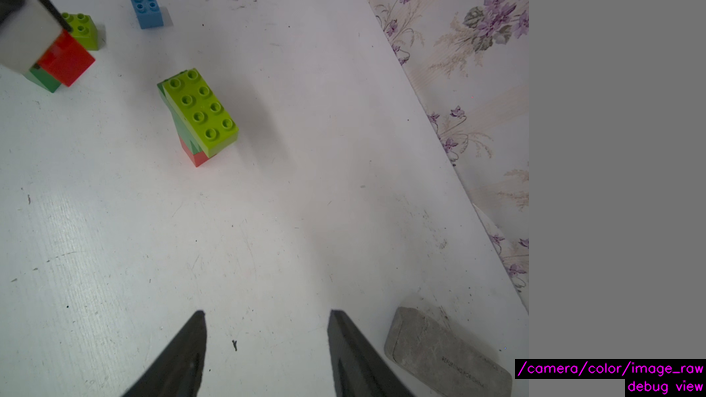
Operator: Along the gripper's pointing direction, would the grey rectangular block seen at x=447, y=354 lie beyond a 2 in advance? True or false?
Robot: true
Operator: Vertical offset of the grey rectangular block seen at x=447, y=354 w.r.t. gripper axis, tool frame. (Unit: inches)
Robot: 8.0 in down
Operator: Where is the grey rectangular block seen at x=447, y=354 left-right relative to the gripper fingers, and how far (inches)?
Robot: 8.9 in right
